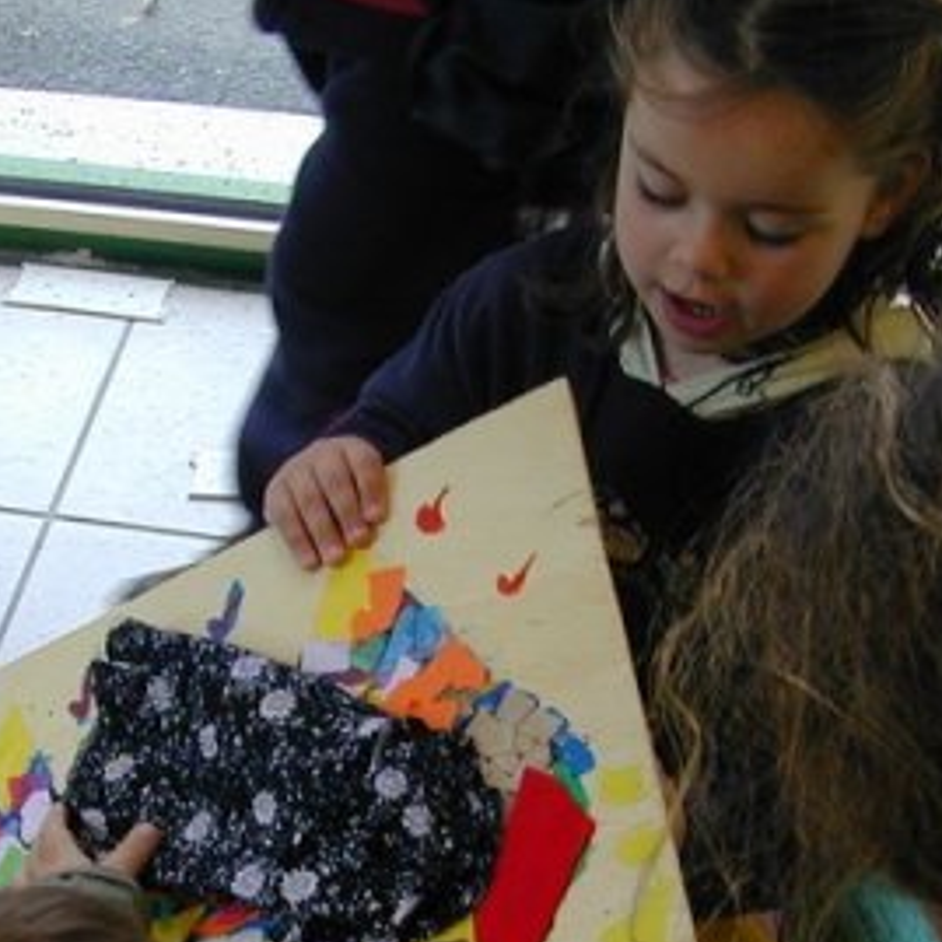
Could you estimate how far the dark trousers is from the camera? Round it. Tell me briefly.
Depth: 2.1 meters.
